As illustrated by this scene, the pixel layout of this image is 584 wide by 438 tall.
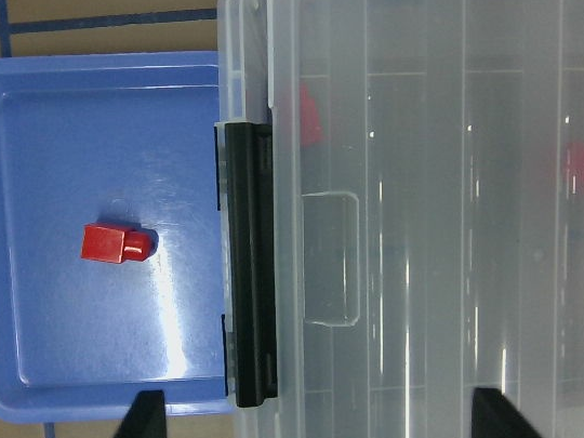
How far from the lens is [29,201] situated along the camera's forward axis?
0.469 meters

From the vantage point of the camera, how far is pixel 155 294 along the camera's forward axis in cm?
48.1

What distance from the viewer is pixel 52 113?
46.3 centimetres

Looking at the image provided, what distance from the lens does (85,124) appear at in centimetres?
46.6

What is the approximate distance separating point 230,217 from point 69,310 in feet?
0.854

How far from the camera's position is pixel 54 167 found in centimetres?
46.8

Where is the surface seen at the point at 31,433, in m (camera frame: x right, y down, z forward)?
(-0.254, 0.209, 0.487)

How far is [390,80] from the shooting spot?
1.034 ft

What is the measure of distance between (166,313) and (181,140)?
6.57 inches

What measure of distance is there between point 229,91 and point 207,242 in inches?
8.03

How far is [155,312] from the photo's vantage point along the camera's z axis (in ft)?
1.581

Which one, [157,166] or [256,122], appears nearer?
[256,122]

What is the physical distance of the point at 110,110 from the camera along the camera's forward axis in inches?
18.34

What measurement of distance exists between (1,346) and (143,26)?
328mm

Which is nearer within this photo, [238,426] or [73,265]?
[238,426]

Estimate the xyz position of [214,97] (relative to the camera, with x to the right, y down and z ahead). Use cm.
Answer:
(-7.3, -11.4, 46.9)

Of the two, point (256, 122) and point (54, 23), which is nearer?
point (256, 122)

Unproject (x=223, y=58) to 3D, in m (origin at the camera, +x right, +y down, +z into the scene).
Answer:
(-0.042, -0.099, 0.307)

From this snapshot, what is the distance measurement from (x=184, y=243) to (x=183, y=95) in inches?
5.52

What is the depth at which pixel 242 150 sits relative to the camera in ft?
0.993

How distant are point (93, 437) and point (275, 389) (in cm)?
27.0
